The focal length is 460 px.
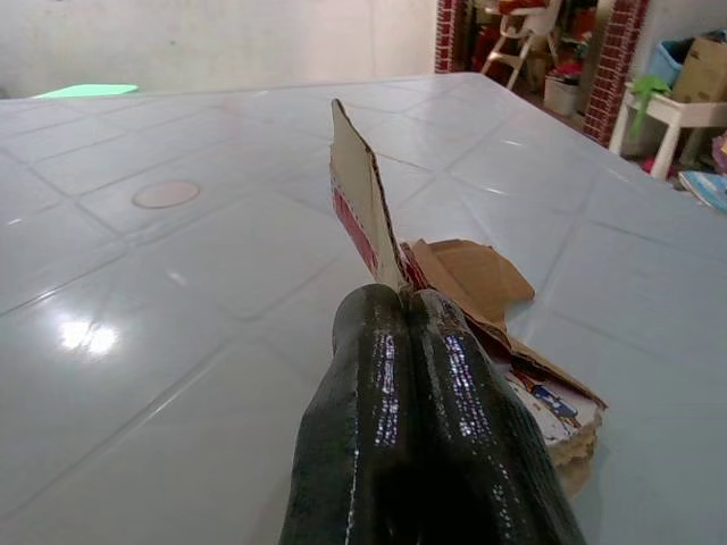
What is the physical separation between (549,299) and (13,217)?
13.41 inches

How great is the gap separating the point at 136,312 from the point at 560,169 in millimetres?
313

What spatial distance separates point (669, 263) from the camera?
242mm

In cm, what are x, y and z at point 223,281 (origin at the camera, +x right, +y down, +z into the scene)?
(-7.5, 0.4, 24.0)

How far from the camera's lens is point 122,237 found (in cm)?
28.2

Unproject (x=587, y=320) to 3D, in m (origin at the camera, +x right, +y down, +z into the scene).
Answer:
(0.099, 0.022, 0.205)

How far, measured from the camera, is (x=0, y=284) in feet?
0.789

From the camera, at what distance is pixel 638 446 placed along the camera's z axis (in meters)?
0.150

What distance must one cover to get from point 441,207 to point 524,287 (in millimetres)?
107

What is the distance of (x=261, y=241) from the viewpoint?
0.274m

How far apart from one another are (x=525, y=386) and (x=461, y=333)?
0.081m

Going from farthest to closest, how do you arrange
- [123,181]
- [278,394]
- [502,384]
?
[123,181] → [278,394] → [502,384]

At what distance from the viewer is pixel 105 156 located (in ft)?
1.359

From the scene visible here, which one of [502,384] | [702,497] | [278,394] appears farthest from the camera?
[278,394]

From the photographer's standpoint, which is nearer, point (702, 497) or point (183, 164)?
point (702, 497)

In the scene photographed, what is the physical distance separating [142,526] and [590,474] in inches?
5.28

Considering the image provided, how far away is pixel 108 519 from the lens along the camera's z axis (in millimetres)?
135

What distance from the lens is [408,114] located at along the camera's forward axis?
1.673 feet

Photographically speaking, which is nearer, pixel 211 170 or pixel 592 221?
pixel 592 221

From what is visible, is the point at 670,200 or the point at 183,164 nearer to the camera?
the point at 670,200

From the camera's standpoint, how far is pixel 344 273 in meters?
0.243

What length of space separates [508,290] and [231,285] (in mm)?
136

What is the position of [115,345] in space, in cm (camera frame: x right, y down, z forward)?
(-10.9, 3.2, 19.9)
